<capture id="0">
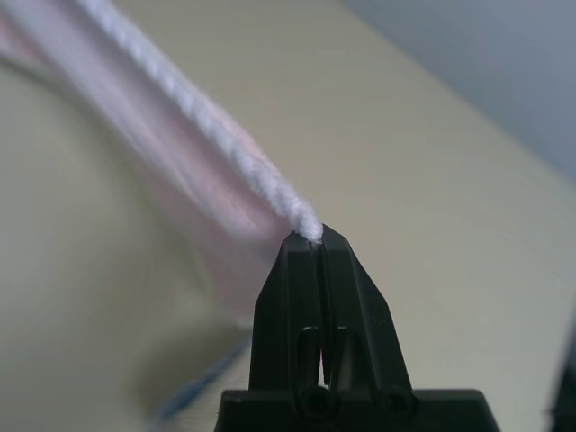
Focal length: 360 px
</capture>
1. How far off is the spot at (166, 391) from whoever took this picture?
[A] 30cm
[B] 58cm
A
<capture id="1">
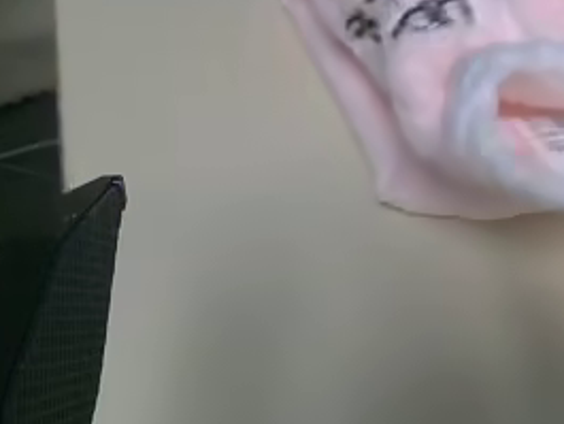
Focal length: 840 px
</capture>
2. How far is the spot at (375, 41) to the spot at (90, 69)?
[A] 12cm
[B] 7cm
A
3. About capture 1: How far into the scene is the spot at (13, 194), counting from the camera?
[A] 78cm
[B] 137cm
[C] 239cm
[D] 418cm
B
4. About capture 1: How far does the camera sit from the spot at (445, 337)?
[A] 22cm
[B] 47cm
A
